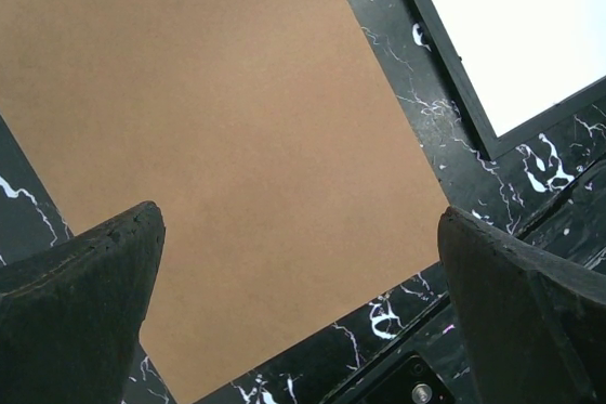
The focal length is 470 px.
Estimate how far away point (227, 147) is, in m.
0.408
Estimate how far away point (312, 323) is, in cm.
42.8
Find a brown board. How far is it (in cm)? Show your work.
Position in the image: (163, 43)
Edge pixels: (56, 204), (361, 30)
Apparent span = sqrt((361 - 56)^2 + (204 - 30)^2) = 351 px
Physical span: about 30.2 cm
Distance from the camera = focal length * physical span / apparent span = 470 * 30.2 / 351 = 40.4 cm
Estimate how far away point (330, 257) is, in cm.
42.6
